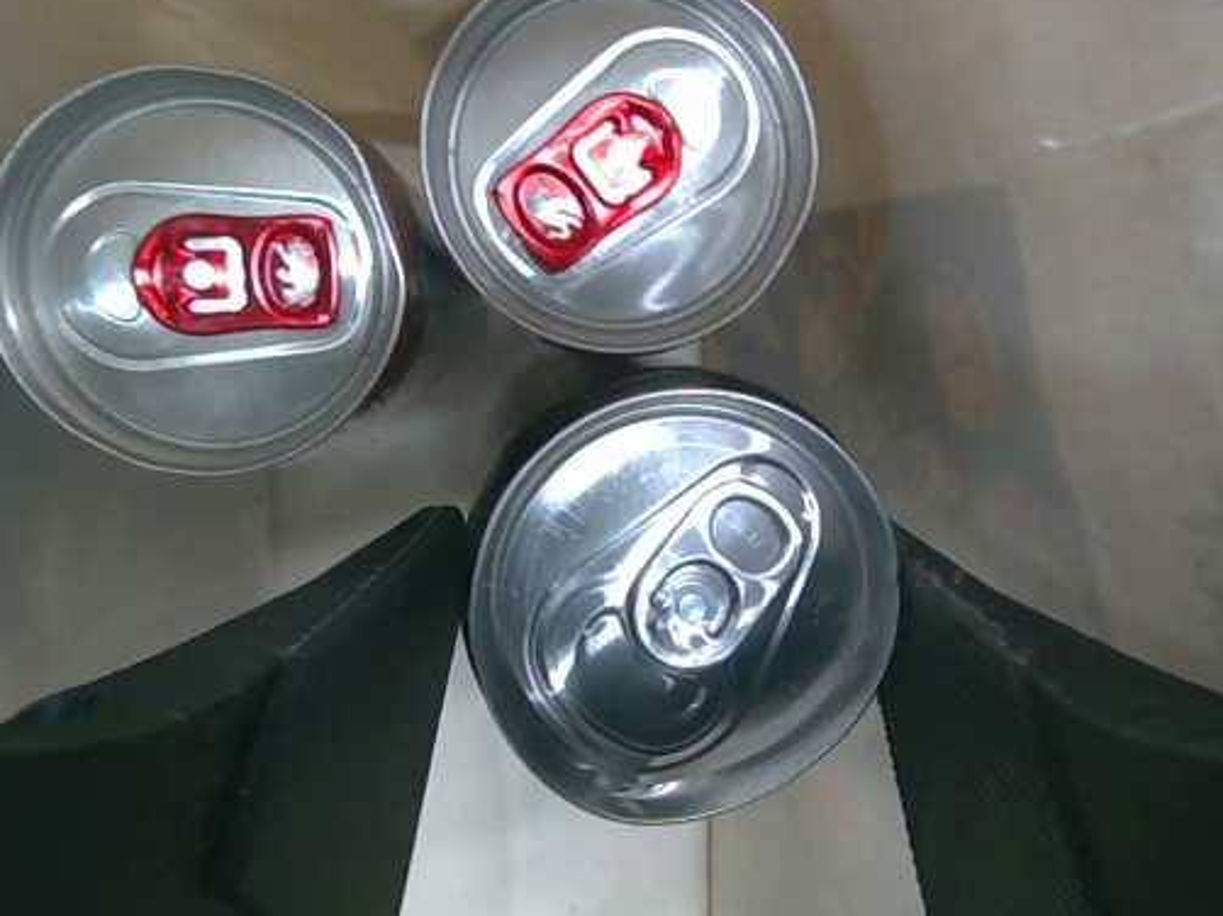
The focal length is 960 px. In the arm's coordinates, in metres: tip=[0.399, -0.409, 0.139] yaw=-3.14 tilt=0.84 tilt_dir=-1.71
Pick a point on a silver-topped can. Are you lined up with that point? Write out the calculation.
Silver-topped can: pixel (620, 137)
Going straight down, the gripper lands at: (654, 535)
Offset right in the picture: about -0.008 m
Offset up in the picture: about 0.055 m
Picture right, in the arm's axes = (cos(yaw), sin(yaw)) = (cos(-3.14), sin(-3.14)) = (-1.000, -0.002)
Picture up, in the arm's axes = (-sin(yaw), cos(yaw)) = (0.002, -1.000)
Move = offset right * picture right + offset up * picture up = -0.008 * (-1.000, -0.002) + 0.055 * (0.002, -1.000) = (0.008, -0.055) m
New position = tip + move = (0.399, -0.409) + (0.008, -0.055) = (0.407, -0.464) m
Length of the move = sqrt(0.008^2 + (-0.055)^2) = 0.056 m
Lined up (within 0.02 m)? 0.056 >= 0.02, so no
